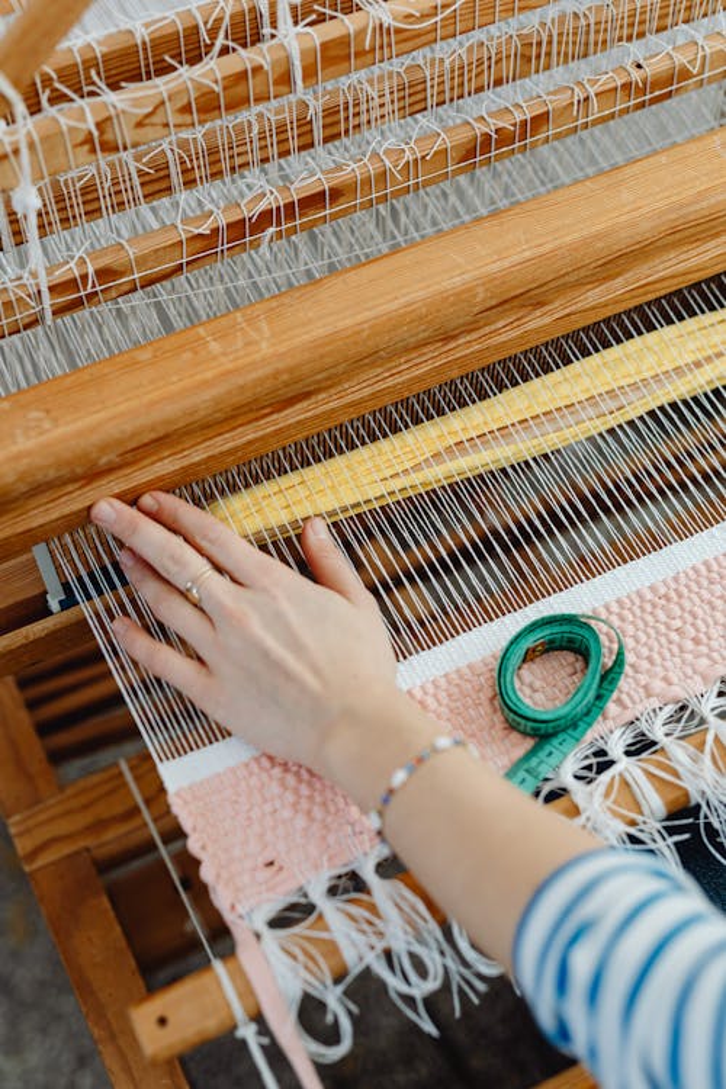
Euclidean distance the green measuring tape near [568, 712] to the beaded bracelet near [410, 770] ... 137 mm
